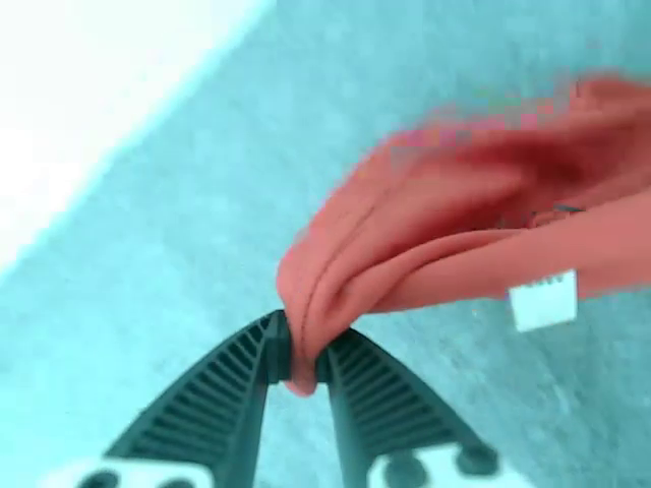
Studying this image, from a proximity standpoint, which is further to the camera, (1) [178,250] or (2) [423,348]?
(1) [178,250]

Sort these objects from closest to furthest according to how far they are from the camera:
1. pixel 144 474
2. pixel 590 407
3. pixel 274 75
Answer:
1. pixel 144 474
2. pixel 590 407
3. pixel 274 75

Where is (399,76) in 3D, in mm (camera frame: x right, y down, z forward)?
(59, -131, 358)

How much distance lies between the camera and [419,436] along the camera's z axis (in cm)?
8.3

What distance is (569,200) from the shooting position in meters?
0.215

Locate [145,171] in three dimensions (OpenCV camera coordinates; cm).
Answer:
(-16.8, -7.0, 43.4)

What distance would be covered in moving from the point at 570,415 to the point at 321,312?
235 millimetres

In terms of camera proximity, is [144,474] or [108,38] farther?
[108,38]

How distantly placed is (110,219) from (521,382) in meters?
0.377

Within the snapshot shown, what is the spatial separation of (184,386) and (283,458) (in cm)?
27.0

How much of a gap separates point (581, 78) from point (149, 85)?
14.66 inches

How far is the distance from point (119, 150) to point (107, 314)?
0.518 feet

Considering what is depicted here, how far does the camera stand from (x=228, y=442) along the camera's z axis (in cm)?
8.3

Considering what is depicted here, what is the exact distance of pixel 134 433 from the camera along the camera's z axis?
84 mm

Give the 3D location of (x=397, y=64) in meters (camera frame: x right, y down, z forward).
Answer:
(0.057, -0.141, 0.360)

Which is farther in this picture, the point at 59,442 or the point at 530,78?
the point at 59,442

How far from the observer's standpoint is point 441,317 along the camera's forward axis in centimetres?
31.7

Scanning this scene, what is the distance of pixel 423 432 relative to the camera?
84 mm

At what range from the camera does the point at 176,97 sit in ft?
1.426

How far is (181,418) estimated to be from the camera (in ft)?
0.293

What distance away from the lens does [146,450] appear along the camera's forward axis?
0.263ft

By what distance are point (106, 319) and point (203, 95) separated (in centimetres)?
22.4

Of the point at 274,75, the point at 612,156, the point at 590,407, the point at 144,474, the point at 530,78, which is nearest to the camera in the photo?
the point at 144,474
